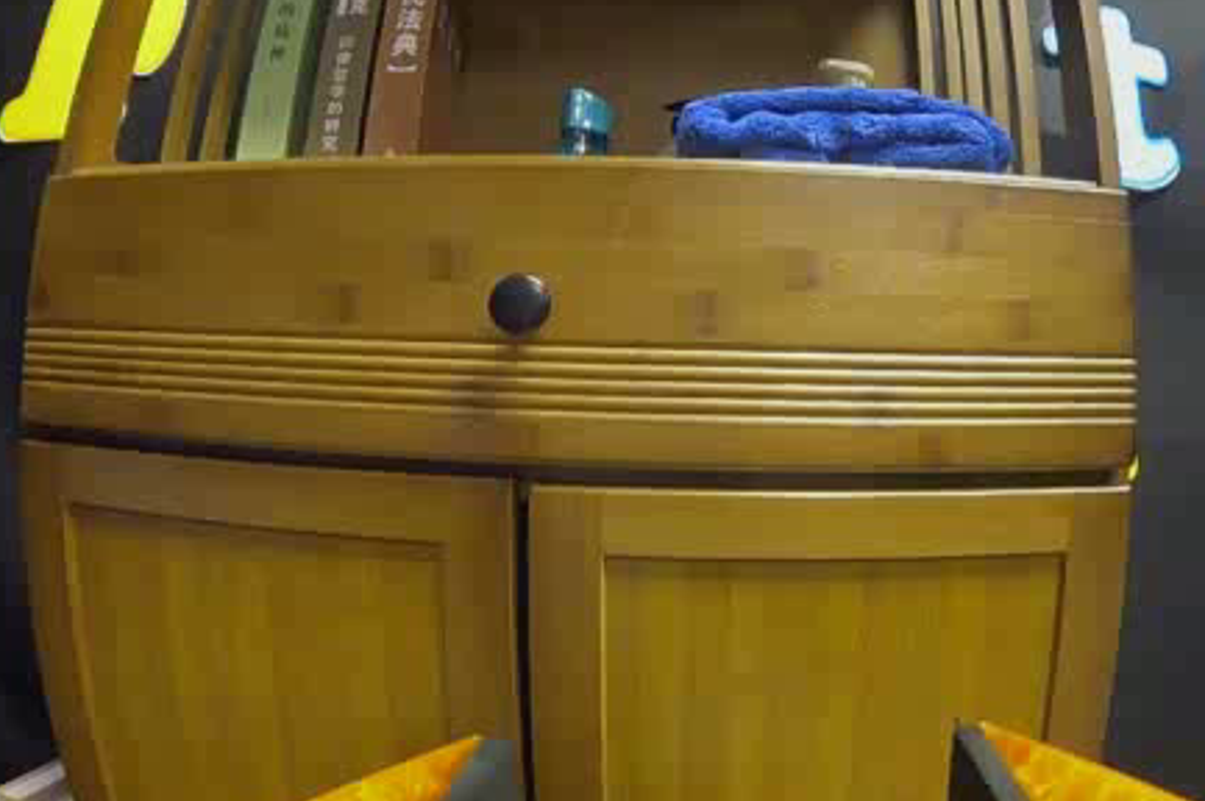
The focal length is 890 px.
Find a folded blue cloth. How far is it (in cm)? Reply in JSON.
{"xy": [844, 126], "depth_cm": 45.0}
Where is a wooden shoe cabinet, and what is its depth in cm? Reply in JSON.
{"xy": [580, 318], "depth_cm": 36.0}
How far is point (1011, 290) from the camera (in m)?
0.37
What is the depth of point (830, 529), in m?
0.35
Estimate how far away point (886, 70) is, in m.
0.80
